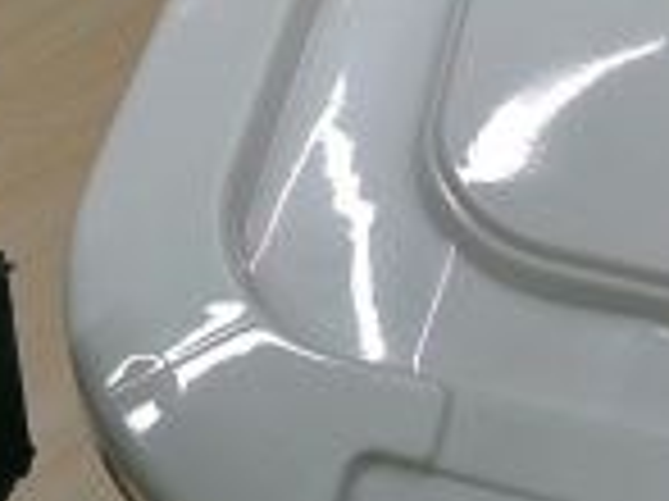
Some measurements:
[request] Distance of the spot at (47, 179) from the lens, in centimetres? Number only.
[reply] 27.9
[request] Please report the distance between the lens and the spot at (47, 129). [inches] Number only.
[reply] 11.3
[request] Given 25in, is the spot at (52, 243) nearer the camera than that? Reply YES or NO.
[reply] YES
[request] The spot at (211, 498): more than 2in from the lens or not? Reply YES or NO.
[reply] YES
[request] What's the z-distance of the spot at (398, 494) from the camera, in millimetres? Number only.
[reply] 92
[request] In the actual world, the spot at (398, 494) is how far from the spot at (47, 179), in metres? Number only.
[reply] 0.210
